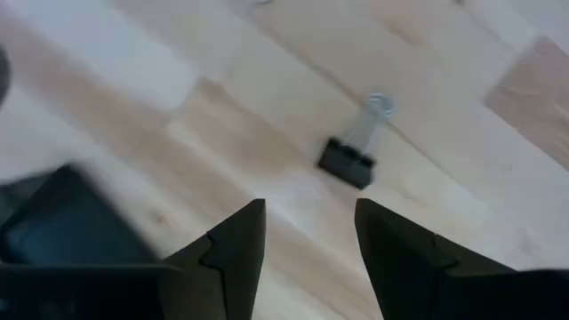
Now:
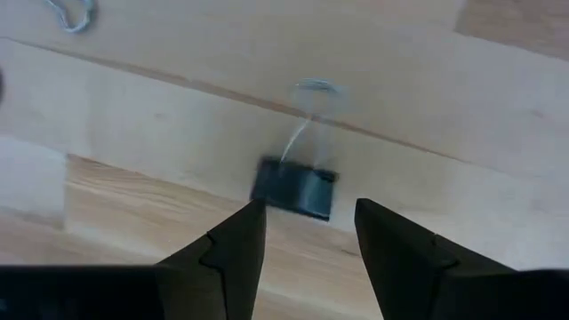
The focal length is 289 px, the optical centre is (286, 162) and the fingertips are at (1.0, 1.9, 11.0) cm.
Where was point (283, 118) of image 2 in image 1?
[356, 113]
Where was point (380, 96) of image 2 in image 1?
[421, 119]
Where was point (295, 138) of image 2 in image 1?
[358, 128]
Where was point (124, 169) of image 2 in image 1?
[237, 103]
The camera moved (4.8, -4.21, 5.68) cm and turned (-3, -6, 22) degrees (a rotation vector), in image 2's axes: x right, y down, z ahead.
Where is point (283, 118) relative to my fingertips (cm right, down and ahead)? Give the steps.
Same point in image 1: (356, 113)
Lens distortion: small
Without the rotation = (356, 113) rotated by (3, 6, -22) degrees = (362, 66)
Disparity in x = 362 - 283 = 79 px
Pixels from centre = 362 - 286 = 76 px
Depth = (focal length · move right - pixels from centre · move ahead) / disparity = (289 · 4.8 - 76 · 5.68) / 79 = (1387.2 - 431.68) / 79 = 955.52 / 79 = 12.1 cm
Right of the camera = (x - centre x) · depth / focal length = (283 - 286) · 12.1 / 289 = -0.1 cm
Down from the camera = (y - centre y) · depth / focal length = (118 - 162) · 12.1 / 289 = -1.8 cm
Offset = (right, down, depth) - fingertips = (-0.1, -1.8, 12.1) - (1.0, 1.9, 11.0) = (-1.1, -3.7, 1.1) cm
Would the fingertips close on that exact spot? no
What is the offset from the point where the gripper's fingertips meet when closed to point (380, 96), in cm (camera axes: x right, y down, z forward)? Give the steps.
Same point in image 1: (421, 119)
Lens distortion: small
Without the rotation = (421, 119) rotated by (3, 6, -22) degrees = (430, 44)
Disparity in y = 44 - 96 = -52 px
Pixels from centre = 44 - 162 = -118 px
Depth = (focal length · move down - pixels from centre · move ahead) / disparity = (289 · (-4.21) - (-118) · 5.68) / (-52) = (-1216.69 - (-670.24)) / (-52) = -546.45 / (-52) = 10.5 cm
Right of the camera = (x - centre x) · depth / focal length = (380 - 286) · 10.5 / 289 = 3.4 cm
Down from the camera = (y - centre y) · depth / focal length = (96 - 162) · 10.5 / 289 = -2.4 cm
Offset = (right, down, depth) - fingertips = (3.4, -2.4, 10.5) - (1.0, 1.9, 11.0) = (2.4, -4.3, -0.5) cm
Would the fingertips close on that exact spot? no
